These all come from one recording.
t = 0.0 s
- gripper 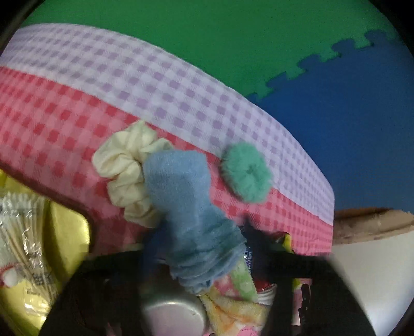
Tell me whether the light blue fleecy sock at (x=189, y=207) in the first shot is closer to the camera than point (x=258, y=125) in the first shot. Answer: Yes.
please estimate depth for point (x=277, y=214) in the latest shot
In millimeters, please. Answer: 248 mm.
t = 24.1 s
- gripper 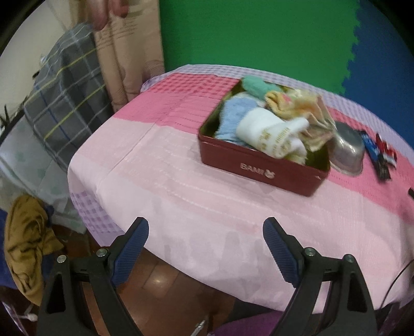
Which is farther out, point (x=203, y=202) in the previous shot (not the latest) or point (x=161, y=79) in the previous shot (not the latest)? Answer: Point (x=161, y=79) in the previous shot (not the latest).
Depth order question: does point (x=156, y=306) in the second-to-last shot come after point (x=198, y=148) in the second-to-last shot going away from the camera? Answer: No.
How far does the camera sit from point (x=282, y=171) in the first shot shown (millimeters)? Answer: 281 mm.
